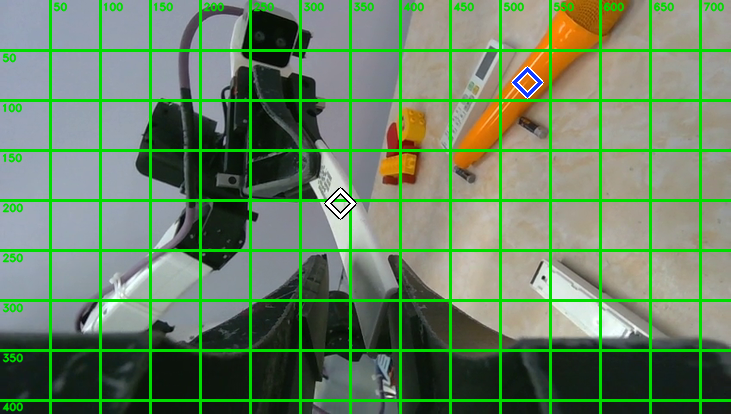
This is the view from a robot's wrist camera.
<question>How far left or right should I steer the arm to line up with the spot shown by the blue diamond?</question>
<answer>Right: 16.5 centimeters</answer>
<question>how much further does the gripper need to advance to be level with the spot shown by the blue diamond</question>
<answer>Roughly 25.3 centimeters</answer>
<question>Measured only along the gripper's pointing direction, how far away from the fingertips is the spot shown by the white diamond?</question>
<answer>Roughly 4.6 centimeters</answer>
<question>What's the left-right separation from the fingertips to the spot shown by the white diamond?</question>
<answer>Left: 0.9 centimeters</answer>
